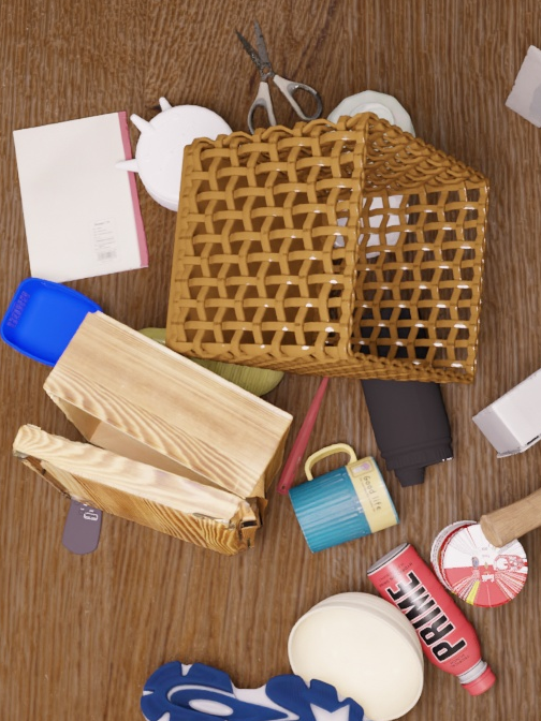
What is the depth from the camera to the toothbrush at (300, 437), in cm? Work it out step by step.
Edges: (327, 377), (281, 494)
Real size across the view: about 15.1 cm
Size in the image = sqrt((327 - 281)^2 + (494 - 377)^2) = 126 px
Focal length: about 980 px
Depth = focal length * real size / size in the image = 980 * 15.1 / 126 = 117.4 cm
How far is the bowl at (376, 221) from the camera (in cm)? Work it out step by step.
Edges: (338, 219), (407, 218)
Real size across the view: about 8.4 cm
Size in the image = sqrt((407 - 338)^2 + (219 - 218)^2) = 69 px
Depth = focal length * real size / size in the image = 980 * 8.4 / 69 = 119.3 cm
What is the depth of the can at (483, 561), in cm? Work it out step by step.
Edges: (430, 563), (528, 563)
Real size across the view: about 10.7 cm
Size in the image = 528 - 430 = 98 px
Depth = focal length * real size / size in the image = 980 * 10.7 / 98 = 107.0 cm
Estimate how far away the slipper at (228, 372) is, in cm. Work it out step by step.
Edges: (139, 330), (279, 383)
Real size across the view: about 17.9 cm
Size in the image = sqrt((279 - 139)^2 + (383 - 330)^2) = 150 px
Depth = focal length * real size / size in the image = 980 * 17.9 / 150 = 116.9 cm
